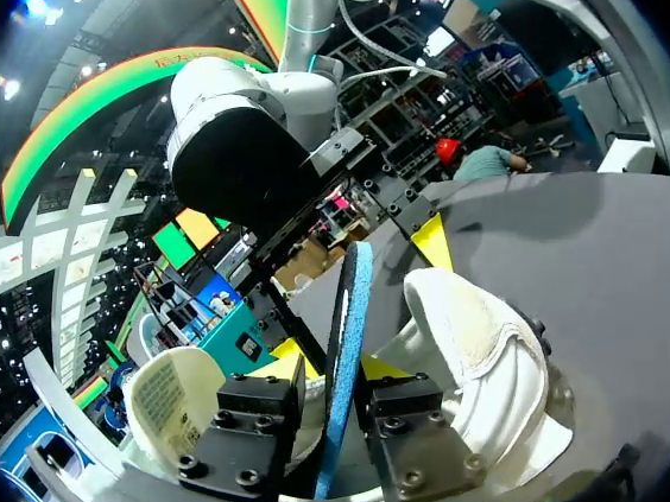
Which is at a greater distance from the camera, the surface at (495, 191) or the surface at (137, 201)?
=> The surface at (137, 201).
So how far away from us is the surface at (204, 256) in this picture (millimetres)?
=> 6991 millimetres, roughly.
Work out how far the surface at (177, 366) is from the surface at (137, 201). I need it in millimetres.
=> Roughly 7261 millimetres.
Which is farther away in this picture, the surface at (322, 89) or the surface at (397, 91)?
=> Probably the surface at (397, 91).
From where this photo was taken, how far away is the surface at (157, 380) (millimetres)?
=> Depth: 82 millimetres.
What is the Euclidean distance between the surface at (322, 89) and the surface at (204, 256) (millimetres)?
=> Close to 7816 millimetres.
